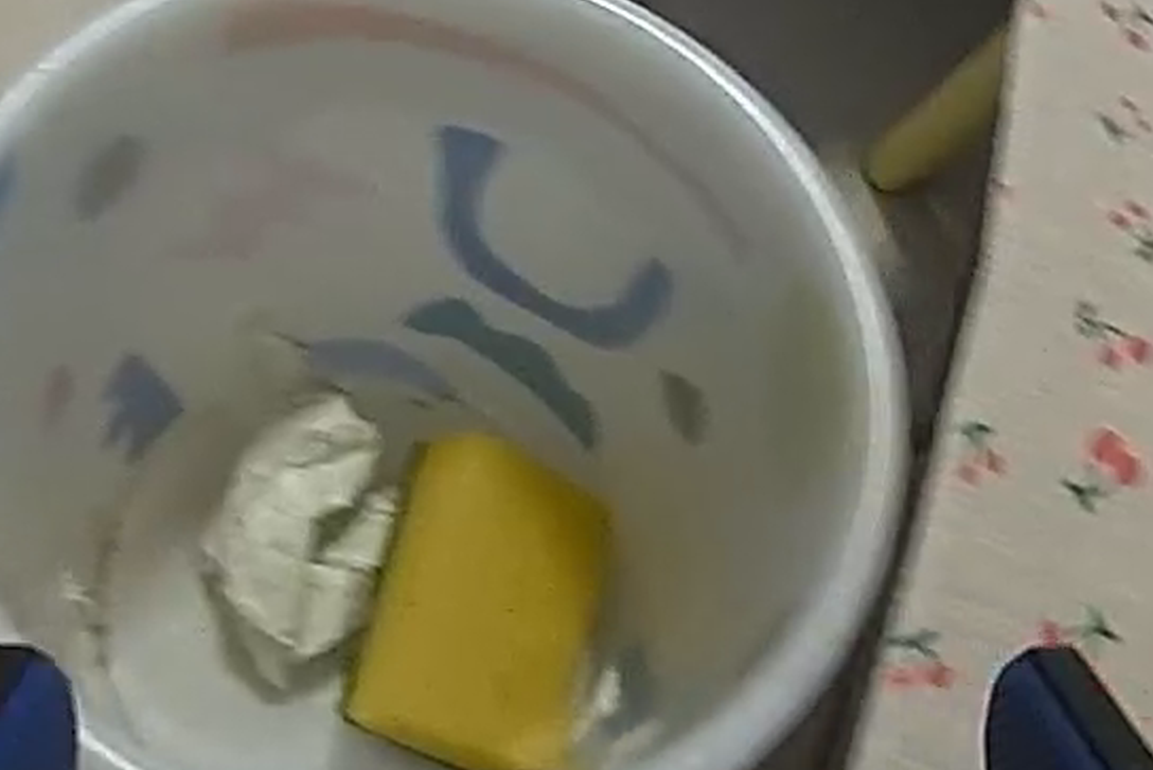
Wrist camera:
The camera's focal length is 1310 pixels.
the yellow sponge maximum length: 88 mm
the yellow sponge width estimate: 62 mm
point-to-point distance the white bin at pixel (422, 177)–the yellow sponge at pixel (492, 580): 110 mm
depth at the white bin: 326 mm
